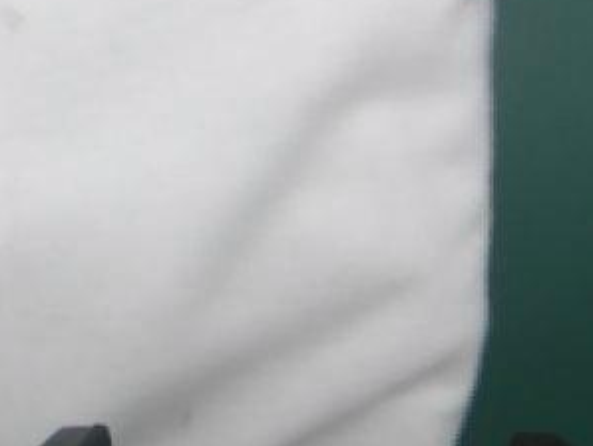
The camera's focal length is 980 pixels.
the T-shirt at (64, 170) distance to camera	19.3 cm
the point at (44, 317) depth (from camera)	19.6 cm
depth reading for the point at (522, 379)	22.0 cm
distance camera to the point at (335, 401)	20.7 cm
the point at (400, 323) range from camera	20.6 cm
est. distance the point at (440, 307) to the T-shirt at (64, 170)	8.2 cm
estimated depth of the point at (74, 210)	19.3 cm
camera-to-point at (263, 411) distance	20.6 cm
